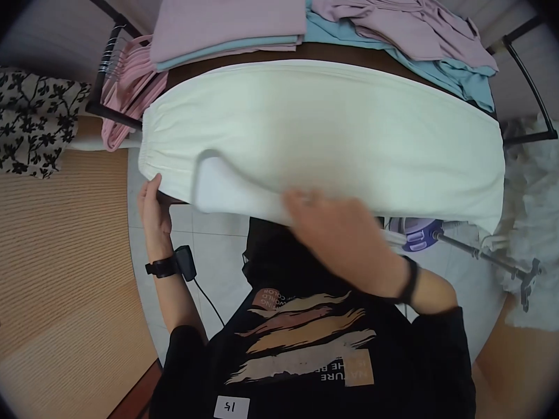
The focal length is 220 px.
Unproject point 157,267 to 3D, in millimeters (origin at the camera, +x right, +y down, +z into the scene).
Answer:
(-238, 110, 360)

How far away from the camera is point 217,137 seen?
0.340m

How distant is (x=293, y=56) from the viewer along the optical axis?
322 mm

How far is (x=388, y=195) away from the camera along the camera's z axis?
33.3cm

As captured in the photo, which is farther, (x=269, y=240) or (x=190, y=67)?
(x=269, y=240)

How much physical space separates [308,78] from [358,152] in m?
0.150

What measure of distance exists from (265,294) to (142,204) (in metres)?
0.290

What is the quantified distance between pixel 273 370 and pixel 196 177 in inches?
11.69

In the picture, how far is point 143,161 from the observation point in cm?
37.3

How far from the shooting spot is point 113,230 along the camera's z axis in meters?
1.118

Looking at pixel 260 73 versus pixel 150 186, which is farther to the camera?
pixel 150 186

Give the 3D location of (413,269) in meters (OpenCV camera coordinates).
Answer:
(0.162, 0.071, 0.214)

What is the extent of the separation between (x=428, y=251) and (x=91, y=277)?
7.113ft

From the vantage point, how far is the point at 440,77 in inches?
11.23

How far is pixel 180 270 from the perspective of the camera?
1.265 feet

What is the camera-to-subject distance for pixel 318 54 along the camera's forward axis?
0.319m

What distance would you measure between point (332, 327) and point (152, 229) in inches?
13.75

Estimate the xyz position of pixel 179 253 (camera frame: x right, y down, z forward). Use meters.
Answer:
(-0.196, 0.085, 0.382)

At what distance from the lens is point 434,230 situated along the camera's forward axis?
79.6 centimetres

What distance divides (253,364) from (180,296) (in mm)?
239

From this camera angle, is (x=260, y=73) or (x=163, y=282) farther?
(x=163, y=282)
